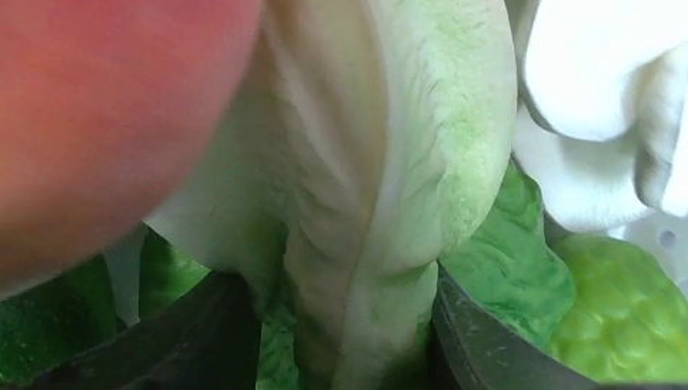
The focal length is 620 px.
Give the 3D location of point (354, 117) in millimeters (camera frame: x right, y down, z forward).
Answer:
(2, -12, 98)

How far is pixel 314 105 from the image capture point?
97mm

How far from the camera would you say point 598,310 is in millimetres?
189

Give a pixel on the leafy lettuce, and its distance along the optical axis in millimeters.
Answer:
(378,172), 100 millimeters

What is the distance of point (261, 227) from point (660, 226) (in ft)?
0.612

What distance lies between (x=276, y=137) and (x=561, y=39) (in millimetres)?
88

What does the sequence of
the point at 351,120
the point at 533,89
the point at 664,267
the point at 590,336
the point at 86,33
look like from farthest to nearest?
the point at 664,267, the point at 590,336, the point at 533,89, the point at 351,120, the point at 86,33

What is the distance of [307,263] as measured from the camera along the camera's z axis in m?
0.106

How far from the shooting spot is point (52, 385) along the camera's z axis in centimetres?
7.0

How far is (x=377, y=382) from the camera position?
4.07 inches

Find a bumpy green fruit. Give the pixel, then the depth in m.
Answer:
[628,306], 0.189 m

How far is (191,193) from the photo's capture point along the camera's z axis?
4.30 inches

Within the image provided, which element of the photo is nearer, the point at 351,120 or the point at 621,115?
the point at 351,120

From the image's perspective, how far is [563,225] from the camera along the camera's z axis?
0.689 ft

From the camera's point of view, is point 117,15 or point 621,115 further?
point 621,115

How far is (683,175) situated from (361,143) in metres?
0.118

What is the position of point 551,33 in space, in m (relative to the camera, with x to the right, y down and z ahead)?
(0.051, -0.040, 0.150)

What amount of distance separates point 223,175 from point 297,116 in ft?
0.061

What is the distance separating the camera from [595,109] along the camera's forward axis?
0.163 metres
